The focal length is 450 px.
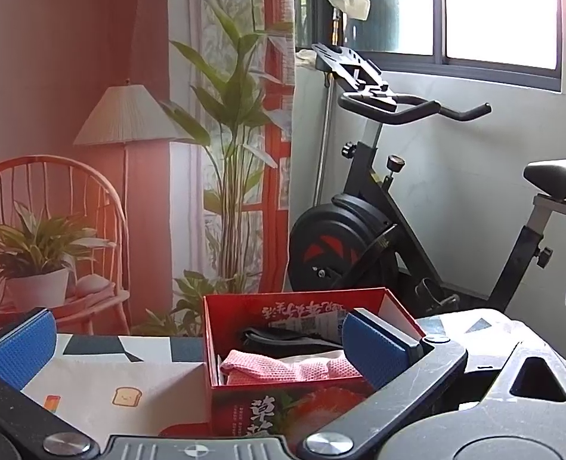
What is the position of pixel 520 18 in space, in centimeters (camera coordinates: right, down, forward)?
(88.9, -71.7, 130.1)

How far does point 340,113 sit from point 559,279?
3.423 ft

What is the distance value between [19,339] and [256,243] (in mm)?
1153

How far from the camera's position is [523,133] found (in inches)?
49.12

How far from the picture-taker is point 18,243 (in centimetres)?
79.4

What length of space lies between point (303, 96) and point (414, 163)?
0.50 meters

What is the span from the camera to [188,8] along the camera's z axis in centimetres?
90.8

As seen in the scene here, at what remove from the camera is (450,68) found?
150.0 centimetres

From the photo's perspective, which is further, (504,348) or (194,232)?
(194,232)

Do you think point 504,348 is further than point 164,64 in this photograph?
No

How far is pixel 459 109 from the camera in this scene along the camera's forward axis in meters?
1.40

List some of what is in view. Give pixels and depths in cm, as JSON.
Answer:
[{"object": "table", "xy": [111, 386], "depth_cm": 63.8}, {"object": "red strawberry-print box", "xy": [287, 407], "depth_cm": 50.9}, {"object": "exercise bike", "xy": [397, 233], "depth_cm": 136.3}, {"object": "pink knitted cloth", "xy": [284, 368], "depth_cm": 56.0}]

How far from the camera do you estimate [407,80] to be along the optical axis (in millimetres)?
1525

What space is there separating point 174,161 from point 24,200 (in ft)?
1.17

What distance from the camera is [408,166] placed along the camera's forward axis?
1612 mm

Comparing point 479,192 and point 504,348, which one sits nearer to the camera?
point 504,348

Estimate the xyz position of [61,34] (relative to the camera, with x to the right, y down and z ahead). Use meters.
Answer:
(-0.420, -0.383, 0.731)

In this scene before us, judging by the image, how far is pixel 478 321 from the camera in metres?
0.91
